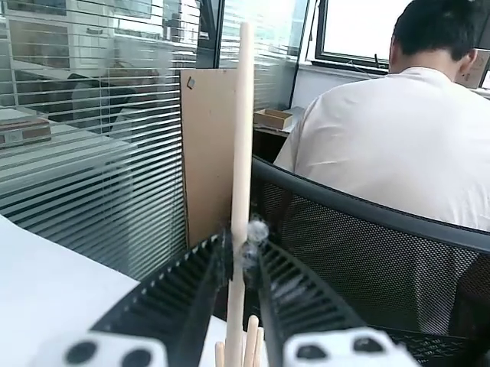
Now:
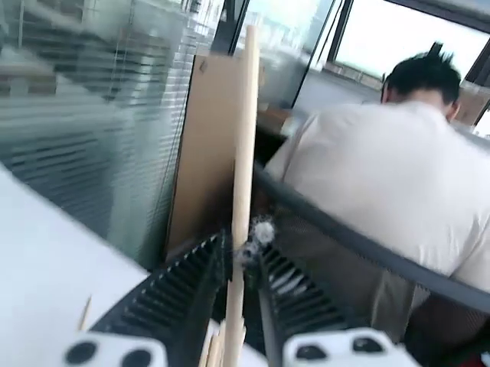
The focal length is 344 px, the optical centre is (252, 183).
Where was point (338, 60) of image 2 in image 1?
[325, 51]
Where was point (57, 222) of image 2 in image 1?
[65, 260]
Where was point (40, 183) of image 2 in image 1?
[50, 226]
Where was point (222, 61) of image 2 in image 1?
[208, 73]
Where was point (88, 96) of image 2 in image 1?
[82, 134]
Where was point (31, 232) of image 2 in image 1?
[38, 275]
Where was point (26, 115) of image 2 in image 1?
[22, 161]
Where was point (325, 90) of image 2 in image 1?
[319, 81]
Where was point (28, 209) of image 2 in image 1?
[34, 252]
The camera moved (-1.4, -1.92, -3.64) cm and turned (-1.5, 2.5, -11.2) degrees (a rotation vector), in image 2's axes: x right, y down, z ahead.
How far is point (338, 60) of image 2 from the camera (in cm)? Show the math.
Same point in image 1: (325, 51)
Lens distortion: small
Corrected for the turn = (325, 51) rotated by (1.5, -2.5, 11.2) degrees = (335, 57)
Shift in x = 335 - 338 = -3 px, too small to triangulate
Estimated depth ≈ 231.5 cm
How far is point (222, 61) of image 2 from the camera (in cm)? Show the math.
Same point in image 1: (208, 73)
Lens distortion: small
Corrected for the turn = (208, 73) rotated by (1.5, -2.5, 11.2) degrees = (216, 54)
Shift in y = 54 - 61 = -7 px, too small to triangulate
Estimated depth ≈ 116.7 cm
